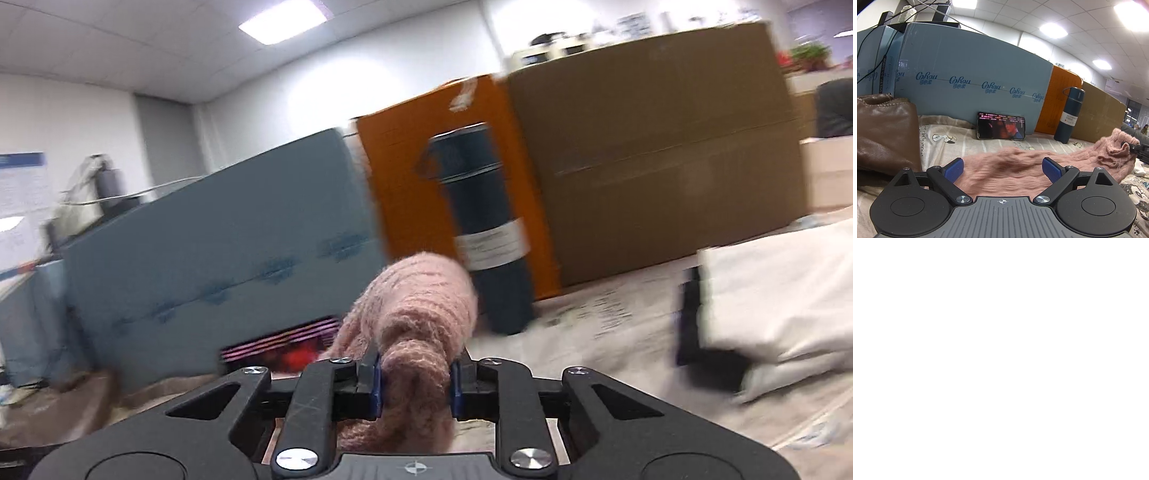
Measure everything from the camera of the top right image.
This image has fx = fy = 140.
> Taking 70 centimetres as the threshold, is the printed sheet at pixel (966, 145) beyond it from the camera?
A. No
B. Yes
A.
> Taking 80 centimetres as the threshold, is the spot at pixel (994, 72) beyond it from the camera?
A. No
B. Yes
A.
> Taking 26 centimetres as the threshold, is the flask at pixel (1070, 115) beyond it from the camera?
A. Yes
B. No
A.
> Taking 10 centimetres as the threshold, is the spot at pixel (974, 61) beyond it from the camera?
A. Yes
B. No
A.
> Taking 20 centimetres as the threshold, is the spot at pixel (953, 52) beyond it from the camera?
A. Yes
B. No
A.
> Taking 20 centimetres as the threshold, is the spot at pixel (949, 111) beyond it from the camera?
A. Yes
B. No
A.
